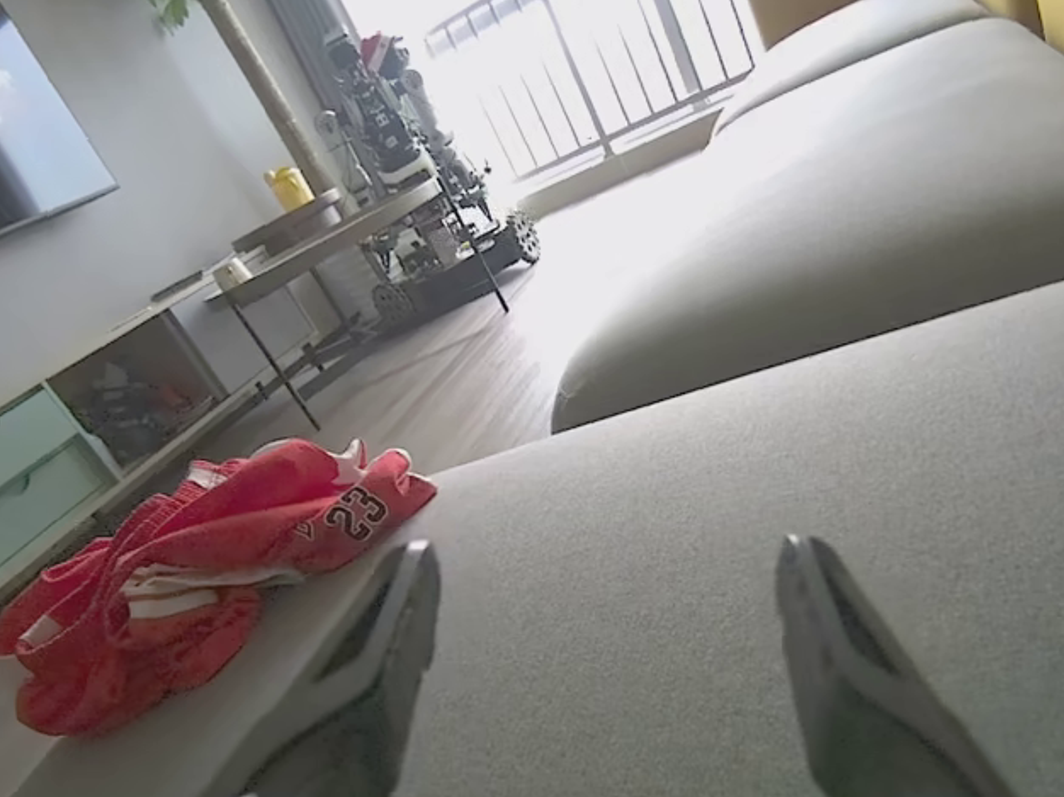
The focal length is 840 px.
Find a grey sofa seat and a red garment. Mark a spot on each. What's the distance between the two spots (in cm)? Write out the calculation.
Grey sofa seat: pixel (942, 180), depth ≈ 70.3 cm
Red garment: pixel (135, 617), depth ≈ 46.6 cm
Offset across the image ≈ 63.1 cm
Depth offset = 70.3 - 46.6 = 23.7 cm
Distance = √(offset across the image² + depth offset²) = √(63.1² + 23.7²) = 67.4 cm
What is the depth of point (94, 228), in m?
2.690
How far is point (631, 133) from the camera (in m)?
3.751
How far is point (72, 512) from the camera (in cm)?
212.4
